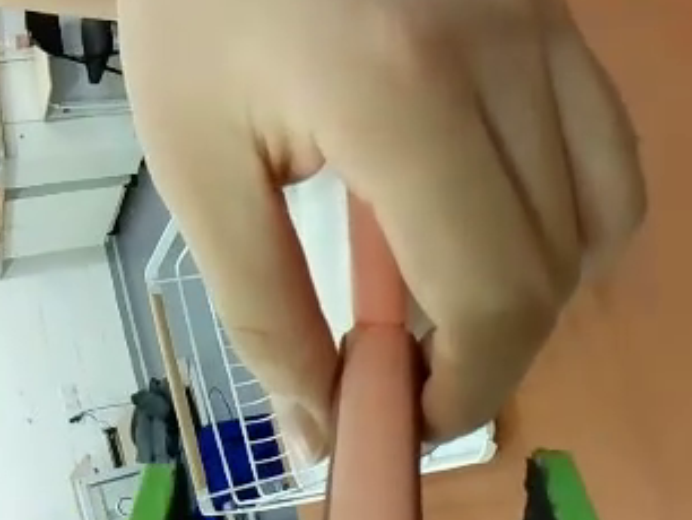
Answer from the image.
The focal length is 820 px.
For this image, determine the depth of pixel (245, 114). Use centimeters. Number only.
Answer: 17.2
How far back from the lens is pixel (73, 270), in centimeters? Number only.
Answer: 559.4
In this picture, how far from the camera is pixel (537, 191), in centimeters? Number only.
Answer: 16.9
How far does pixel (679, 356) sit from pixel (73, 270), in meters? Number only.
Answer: 5.558
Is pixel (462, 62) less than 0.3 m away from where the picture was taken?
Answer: Yes.
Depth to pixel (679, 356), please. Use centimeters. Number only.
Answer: 46.0
